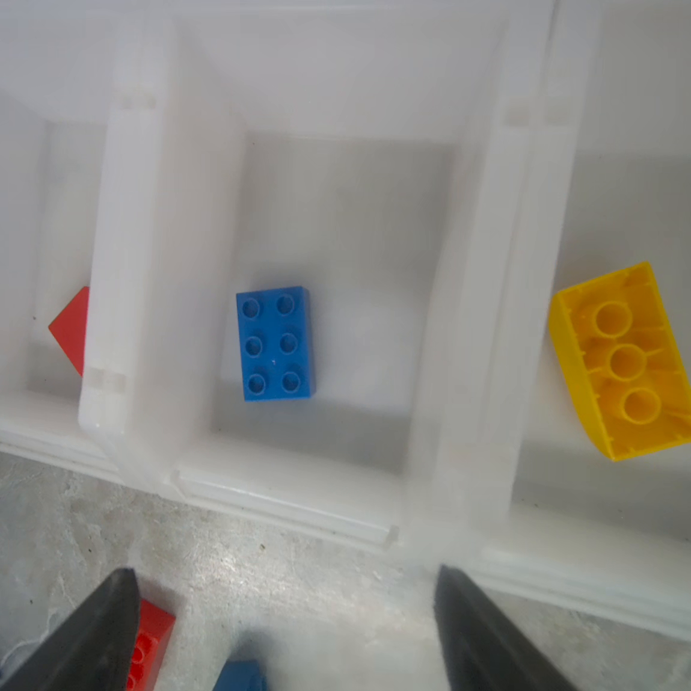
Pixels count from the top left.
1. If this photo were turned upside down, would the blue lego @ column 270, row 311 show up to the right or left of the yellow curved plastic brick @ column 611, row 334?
right
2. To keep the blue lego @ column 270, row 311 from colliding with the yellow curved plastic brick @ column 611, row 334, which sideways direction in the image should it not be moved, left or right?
right
